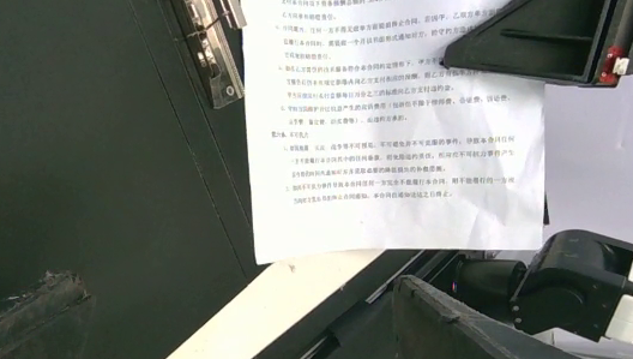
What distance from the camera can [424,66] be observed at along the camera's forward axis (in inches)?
13.99

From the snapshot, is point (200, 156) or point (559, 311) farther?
point (559, 311)

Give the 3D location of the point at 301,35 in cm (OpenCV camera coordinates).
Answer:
(-1.1, -9.4, 35.3)

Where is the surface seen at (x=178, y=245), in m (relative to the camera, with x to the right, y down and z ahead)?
(-0.076, 0.036, 0.276)

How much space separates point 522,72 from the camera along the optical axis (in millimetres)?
336

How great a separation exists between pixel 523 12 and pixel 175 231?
9.52 inches

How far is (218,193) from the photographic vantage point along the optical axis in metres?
0.302

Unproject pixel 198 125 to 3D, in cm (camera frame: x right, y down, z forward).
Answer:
(-6.8, -3.1, 29.4)

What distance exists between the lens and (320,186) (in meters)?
0.361

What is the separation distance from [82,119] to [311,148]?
0.160m

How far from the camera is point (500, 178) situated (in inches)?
13.89

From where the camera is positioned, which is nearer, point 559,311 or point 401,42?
point 401,42

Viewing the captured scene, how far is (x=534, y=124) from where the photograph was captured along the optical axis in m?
0.349

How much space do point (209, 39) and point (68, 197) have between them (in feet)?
0.409

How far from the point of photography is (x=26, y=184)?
21.4 cm

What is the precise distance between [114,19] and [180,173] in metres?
0.084

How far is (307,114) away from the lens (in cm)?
35.6

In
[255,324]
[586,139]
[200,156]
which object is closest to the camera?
[200,156]

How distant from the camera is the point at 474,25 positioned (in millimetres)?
349

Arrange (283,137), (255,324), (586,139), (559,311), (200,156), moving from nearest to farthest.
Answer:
1. (200,156)
2. (255,324)
3. (283,137)
4. (559,311)
5. (586,139)

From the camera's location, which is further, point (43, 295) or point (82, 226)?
point (82, 226)

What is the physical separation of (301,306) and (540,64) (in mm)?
214

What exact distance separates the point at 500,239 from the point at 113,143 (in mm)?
253
